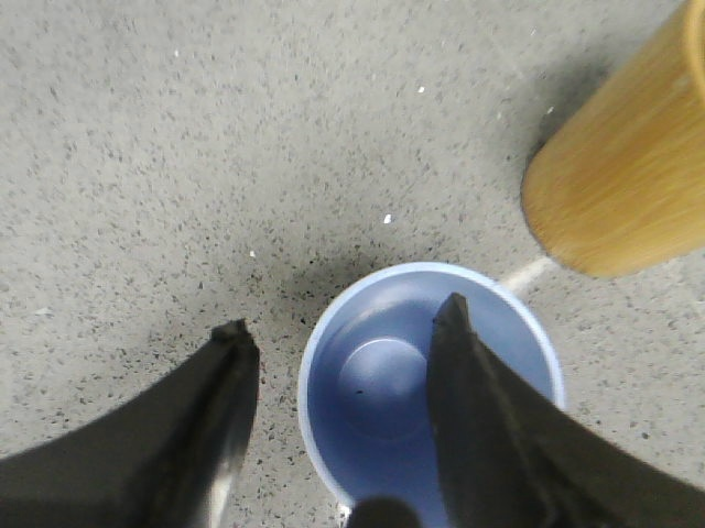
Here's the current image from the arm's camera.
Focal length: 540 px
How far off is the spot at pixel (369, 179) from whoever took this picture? 28.6 centimeters
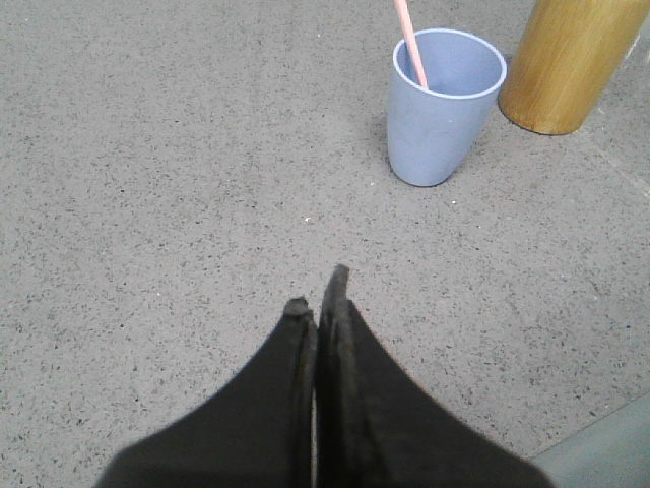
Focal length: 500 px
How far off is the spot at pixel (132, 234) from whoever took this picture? 38.0 centimeters
